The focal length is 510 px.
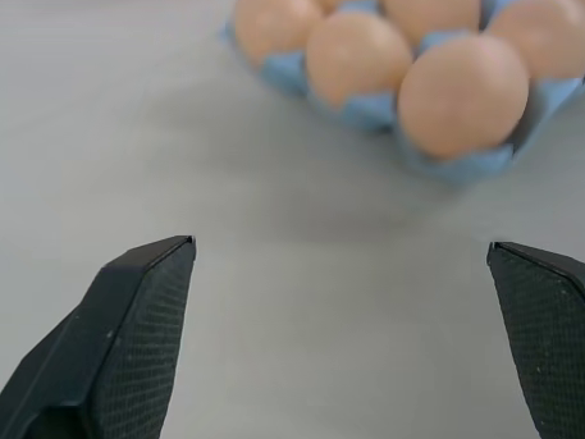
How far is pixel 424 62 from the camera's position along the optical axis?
0.172 m

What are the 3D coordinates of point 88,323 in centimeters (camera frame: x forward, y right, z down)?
(6.7, -2.7, 1.4)

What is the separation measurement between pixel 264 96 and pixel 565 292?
182 mm

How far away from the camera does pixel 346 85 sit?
0.607 ft

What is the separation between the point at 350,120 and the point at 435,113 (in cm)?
3.8

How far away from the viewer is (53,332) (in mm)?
65

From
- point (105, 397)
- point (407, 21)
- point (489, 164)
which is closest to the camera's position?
point (105, 397)

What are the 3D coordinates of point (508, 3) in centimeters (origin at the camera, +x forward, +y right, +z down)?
(19.2, 8.4, -8.4)

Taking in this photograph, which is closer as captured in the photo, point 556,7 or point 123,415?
point 123,415

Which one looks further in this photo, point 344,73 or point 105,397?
point 344,73

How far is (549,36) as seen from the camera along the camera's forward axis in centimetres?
17.8

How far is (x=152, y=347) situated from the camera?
0.076 metres

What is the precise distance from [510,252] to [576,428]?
0.110ft

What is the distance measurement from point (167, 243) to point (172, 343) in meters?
0.019

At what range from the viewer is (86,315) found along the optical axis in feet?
0.222

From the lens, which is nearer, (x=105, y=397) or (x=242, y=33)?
(x=105, y=397)

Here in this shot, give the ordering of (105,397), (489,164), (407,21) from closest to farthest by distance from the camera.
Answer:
(105,397), (489,164), (407,21)

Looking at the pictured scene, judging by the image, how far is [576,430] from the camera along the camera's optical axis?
0.228ft

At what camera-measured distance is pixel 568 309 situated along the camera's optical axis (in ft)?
0.237

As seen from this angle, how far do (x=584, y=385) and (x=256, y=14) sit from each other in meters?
0.186

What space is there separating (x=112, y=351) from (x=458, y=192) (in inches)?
5.54

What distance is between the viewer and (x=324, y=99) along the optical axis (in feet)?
0.637

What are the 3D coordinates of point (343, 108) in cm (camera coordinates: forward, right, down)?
(18.7, 1.9, -4.1)
